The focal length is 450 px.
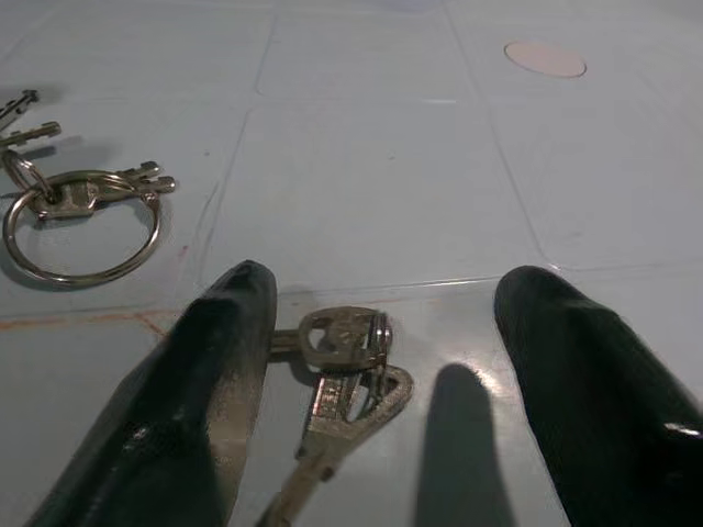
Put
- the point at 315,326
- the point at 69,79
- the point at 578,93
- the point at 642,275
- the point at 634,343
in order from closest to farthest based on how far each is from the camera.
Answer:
1. the point at 634,343
2. the point at 315,326
3. the point at 642,275
4. the point at 69,79
5. the point at 578,93

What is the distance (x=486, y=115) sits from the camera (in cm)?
20.8

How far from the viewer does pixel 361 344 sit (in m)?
0.113

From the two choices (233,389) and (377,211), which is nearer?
(233,389)

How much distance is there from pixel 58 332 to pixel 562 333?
117 millimetres

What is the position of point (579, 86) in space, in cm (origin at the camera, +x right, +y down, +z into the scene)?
(12.6, -9.3, 24.3)

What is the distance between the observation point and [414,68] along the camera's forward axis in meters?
0.234

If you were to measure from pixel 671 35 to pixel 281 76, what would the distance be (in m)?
0.291

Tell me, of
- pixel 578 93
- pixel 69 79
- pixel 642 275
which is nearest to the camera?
pixel 642 275

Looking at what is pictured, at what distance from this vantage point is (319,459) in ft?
0.315

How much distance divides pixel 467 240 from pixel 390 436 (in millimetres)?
72

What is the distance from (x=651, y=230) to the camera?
0.533 feet

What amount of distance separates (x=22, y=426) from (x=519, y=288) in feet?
0.366

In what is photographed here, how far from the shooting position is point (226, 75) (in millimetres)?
208

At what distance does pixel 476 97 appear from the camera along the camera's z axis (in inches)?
8.67

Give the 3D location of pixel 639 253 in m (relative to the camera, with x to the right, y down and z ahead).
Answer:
(0.101, -0.001, 0.153)

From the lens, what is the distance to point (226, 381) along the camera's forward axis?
0.066 m

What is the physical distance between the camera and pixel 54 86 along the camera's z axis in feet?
0.612

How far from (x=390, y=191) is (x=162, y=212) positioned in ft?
0.255

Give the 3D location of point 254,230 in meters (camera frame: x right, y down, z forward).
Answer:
(-0.030, -0.008, 0.142)

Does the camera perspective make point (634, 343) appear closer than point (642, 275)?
Yes

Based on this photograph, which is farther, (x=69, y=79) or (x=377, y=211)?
(x=69, y=79)

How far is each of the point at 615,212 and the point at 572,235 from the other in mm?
27
